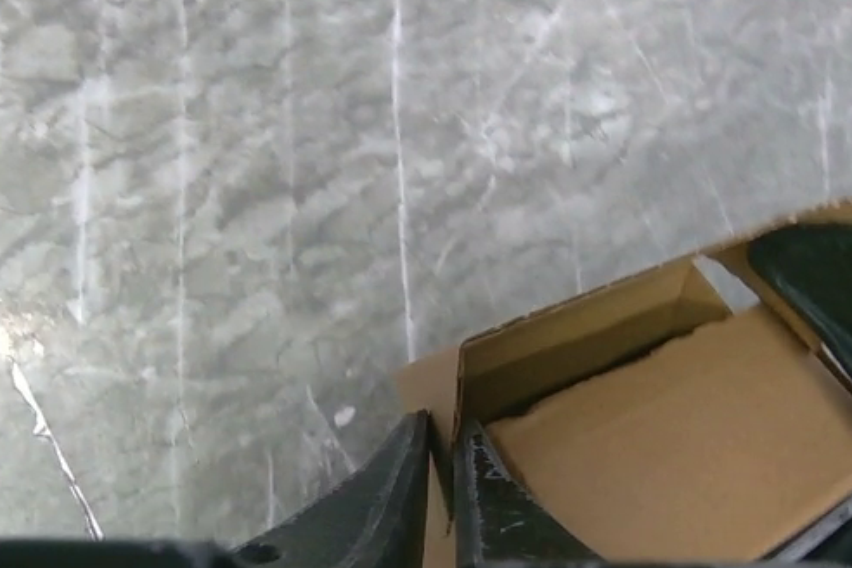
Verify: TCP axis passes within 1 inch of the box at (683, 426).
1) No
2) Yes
1) No
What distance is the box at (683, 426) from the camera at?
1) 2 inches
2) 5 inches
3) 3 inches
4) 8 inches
4) 8 inches
